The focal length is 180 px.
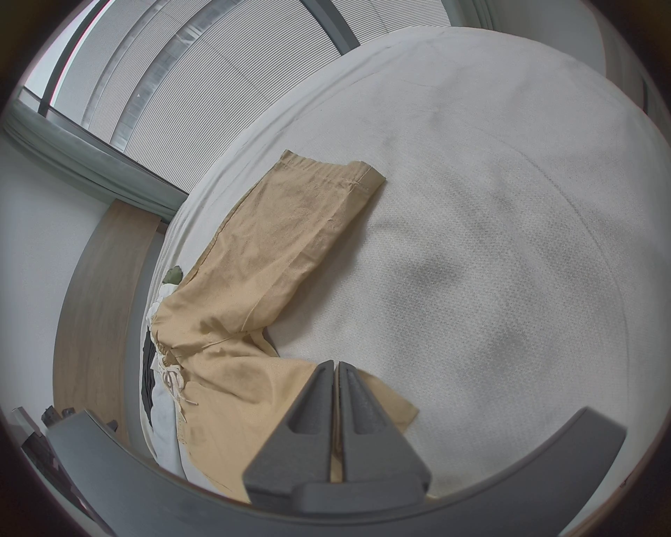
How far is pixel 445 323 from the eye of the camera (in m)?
0.089

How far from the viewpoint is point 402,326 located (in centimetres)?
10.2

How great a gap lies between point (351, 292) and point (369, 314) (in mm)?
22

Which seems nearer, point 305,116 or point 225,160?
point 305,116

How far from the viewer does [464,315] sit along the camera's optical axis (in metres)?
0.084

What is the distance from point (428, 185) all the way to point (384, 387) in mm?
141

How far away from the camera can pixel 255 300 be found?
0.453 ft

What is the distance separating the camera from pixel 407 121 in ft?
0.514

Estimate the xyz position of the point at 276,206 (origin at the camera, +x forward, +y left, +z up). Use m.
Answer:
(0.216, 0.075, 0.080)

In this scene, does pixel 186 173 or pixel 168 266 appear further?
pixel 186 173

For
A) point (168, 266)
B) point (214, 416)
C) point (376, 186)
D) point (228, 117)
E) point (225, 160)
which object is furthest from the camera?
point (228, 117)

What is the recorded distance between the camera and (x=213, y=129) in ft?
2.512

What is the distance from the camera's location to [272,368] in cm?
12.2

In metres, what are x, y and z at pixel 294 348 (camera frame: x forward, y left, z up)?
(0.145, 0.035, -0.067)

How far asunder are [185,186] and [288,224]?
1.351 m

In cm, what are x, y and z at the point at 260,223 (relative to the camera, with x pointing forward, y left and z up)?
(22.3, 9.8, 6.1)

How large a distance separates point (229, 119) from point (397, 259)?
1256 mm

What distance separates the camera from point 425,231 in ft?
0.360

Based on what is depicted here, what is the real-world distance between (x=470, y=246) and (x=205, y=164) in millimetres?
1391

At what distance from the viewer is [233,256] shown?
22.4 cm

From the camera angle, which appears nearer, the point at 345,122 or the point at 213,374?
the point at 213,374

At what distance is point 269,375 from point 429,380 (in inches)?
4.28

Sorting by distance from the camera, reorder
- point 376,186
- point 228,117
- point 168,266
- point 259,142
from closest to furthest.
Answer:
point 376,186
point 259,142
point 168,266
point 228,117
